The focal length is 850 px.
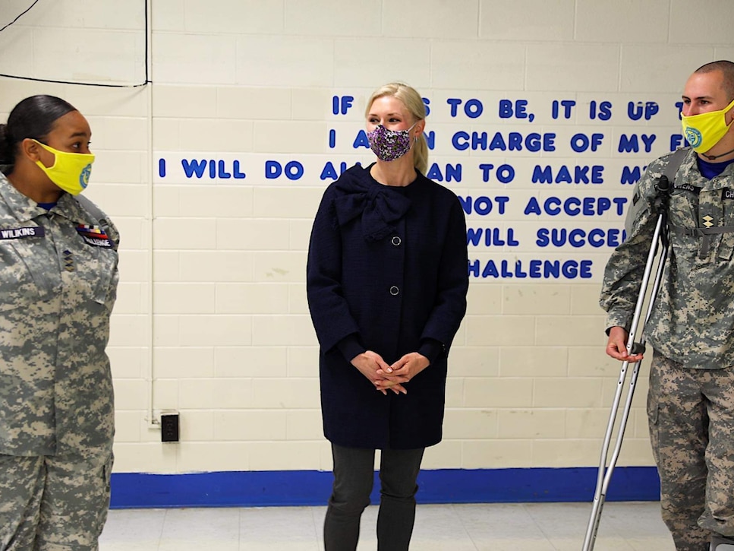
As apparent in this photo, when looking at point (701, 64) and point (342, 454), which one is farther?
point (701, 64)

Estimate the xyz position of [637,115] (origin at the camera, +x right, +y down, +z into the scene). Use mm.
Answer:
(1294, -763, 4061)

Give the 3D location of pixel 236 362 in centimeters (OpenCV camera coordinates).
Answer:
(-61, 40, 401)

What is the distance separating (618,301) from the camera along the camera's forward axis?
9.75ft

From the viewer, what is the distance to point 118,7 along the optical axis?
3.81m

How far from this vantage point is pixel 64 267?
7.48ft

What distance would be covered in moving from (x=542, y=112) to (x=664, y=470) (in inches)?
72.2

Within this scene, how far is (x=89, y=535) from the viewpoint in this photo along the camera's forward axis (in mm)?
2393

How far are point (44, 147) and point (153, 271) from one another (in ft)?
5.48

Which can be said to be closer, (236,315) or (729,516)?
(729,516)

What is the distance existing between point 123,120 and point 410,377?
2.00m

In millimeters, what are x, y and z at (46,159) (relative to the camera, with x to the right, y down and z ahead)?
(-860, -310, 2311)

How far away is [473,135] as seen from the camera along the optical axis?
4006mm

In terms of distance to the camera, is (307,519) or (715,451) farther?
(307,519)

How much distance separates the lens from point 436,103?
13.0ft

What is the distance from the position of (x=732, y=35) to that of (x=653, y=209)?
1705mm

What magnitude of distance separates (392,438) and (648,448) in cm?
204

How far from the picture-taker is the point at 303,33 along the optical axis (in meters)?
3.89

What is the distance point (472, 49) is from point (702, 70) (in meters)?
1.42

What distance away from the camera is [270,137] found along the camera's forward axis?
3920 mm

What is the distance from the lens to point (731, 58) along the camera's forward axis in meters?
4.06
